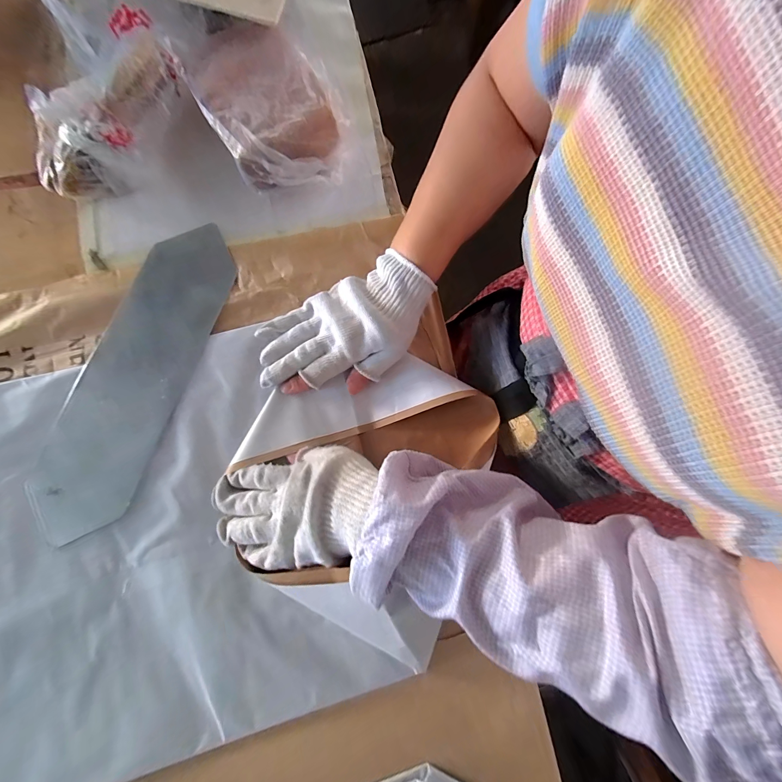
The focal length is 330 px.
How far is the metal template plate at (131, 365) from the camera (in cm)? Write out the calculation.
Edge pixels: (213, 224), (57, 548)
True size ≈ 36.2 cm
Size in the image = √((213 − 57)² + (548 − 224)²) = 360 px
Depth = focal length × true size ÷ size in the image = 330 × 36.2 ÷ 360 = 33.2 cm
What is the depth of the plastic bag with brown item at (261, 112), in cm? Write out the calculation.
Edge pixels: (210, 13), (318, 178)
True size ≈ 21.6 cm
Size in the image = √((318 − 210)² + (178 − 13)²) = 197 px
Depth = focal length × true size ÷ size in the image = 330 × 21.6 ÷ 197 = 36.2 cm
